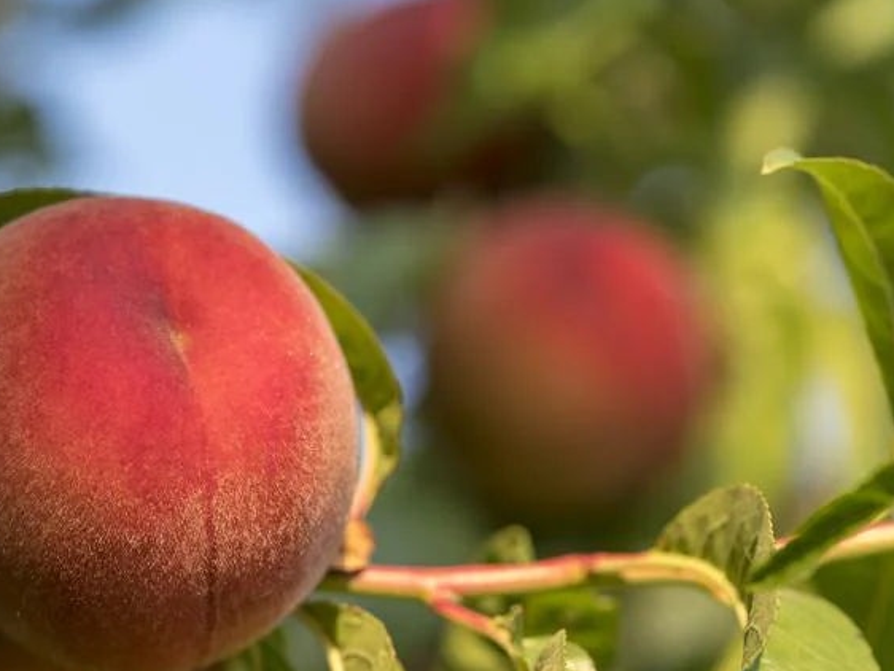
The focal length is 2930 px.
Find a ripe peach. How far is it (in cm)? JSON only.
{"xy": [132, 436], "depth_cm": 42.2}
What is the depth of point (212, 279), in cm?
43.9
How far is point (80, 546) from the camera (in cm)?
42.2
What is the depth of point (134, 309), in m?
0.429
